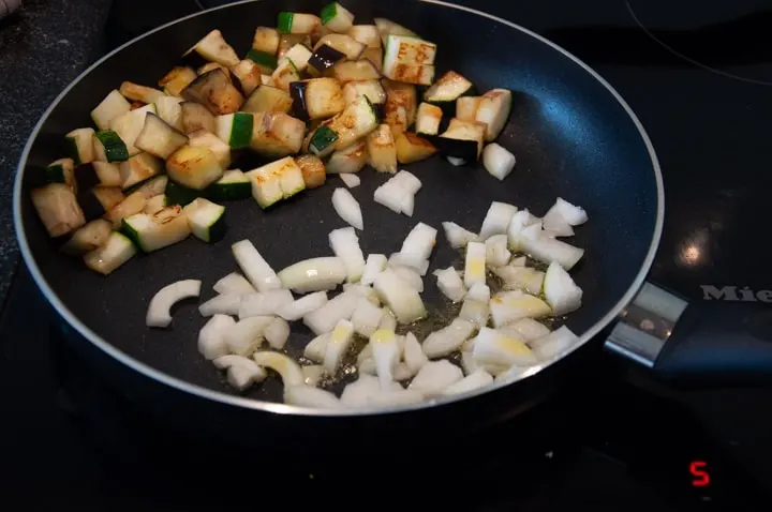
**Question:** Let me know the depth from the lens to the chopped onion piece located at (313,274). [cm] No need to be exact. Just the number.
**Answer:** 50

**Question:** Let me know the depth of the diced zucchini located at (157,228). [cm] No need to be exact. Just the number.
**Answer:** 51

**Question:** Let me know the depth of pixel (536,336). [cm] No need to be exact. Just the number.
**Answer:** 48

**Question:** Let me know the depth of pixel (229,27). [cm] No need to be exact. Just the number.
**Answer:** 59

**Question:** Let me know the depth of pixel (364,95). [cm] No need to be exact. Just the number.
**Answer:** 56

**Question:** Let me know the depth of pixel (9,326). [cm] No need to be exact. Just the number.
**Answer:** 47

